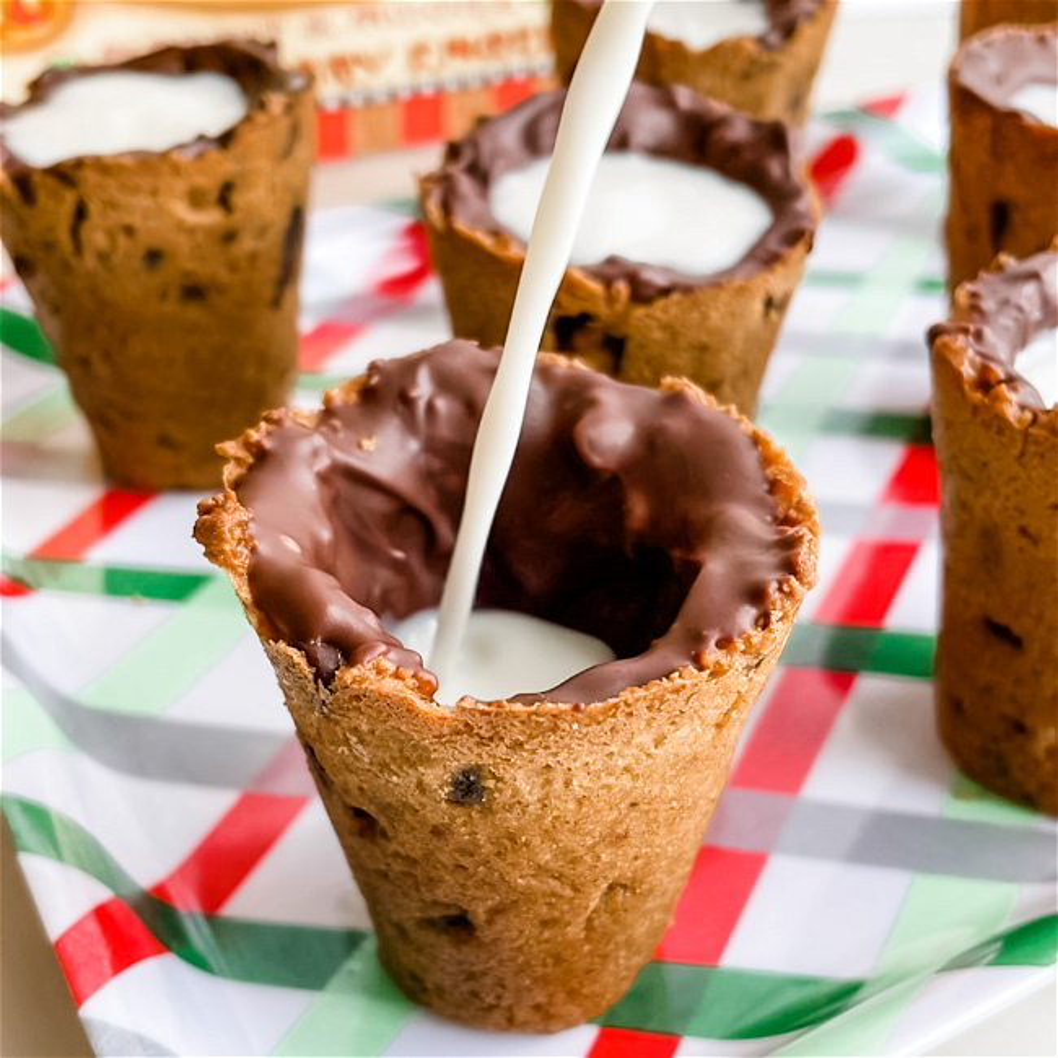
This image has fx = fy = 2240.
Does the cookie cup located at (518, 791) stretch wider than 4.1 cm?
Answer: yes
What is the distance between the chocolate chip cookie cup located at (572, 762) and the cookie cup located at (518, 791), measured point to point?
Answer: 0.6 cm
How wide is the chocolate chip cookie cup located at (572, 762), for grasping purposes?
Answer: 4.8 cm
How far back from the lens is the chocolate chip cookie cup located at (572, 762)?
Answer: 19.5 cm
